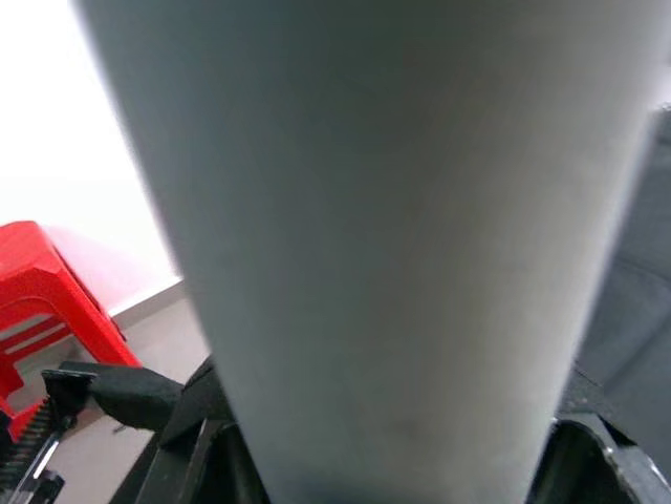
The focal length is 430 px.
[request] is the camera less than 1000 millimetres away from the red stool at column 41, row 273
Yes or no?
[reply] Yes
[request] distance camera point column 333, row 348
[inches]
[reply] 2.1 inches
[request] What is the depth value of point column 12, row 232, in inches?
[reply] 35.1 inches
